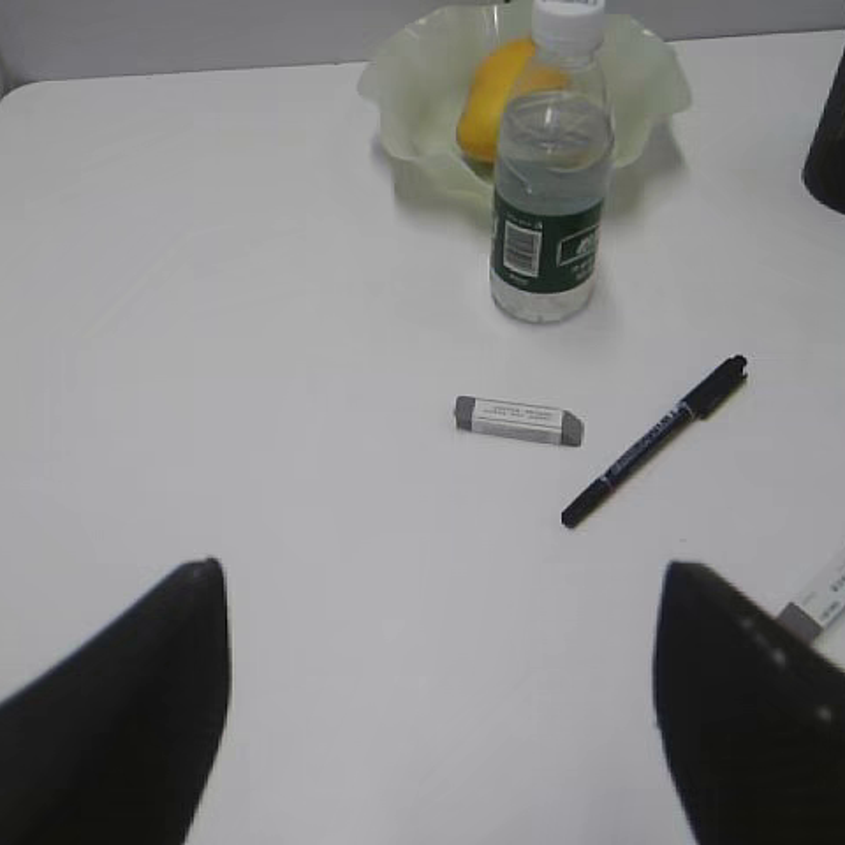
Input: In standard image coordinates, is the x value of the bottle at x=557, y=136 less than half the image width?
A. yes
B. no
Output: B.
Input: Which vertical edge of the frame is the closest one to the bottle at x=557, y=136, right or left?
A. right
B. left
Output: A.
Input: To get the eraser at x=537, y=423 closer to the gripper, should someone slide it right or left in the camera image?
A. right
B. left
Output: B.
